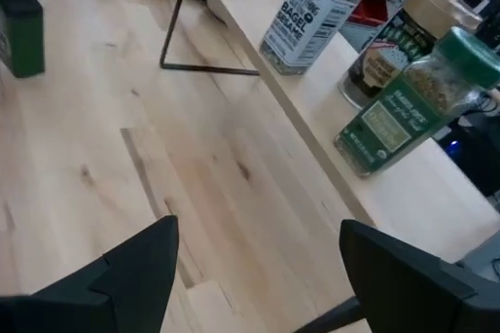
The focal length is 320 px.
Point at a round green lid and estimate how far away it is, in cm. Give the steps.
Pixel: (482, 67)
Endpoints: (447, 33), (497, 83)
Apparent span = sqrt((497 - 447)^2 + (83 - 33)^2) = 71 px
Real span ≈ 4.1 cm
Distance = focal length * real span / apparent span = 320 * 4.1 / 71 = 18.5 cm
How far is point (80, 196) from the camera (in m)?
0.298
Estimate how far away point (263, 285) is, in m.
0.327
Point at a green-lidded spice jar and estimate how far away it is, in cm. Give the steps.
Pixel: (435, 91)
Endpoints: (396, 77), (439, 127)
Apparent span = sqrt((439 - 396)^2 + (127 - 77)^2) = 66 px
Real span ≈ 4.4 cm
Distance = focal length * real span / apparent span = 320 * 4.4 / 66 = 21.3 cm
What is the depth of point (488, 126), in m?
1.973
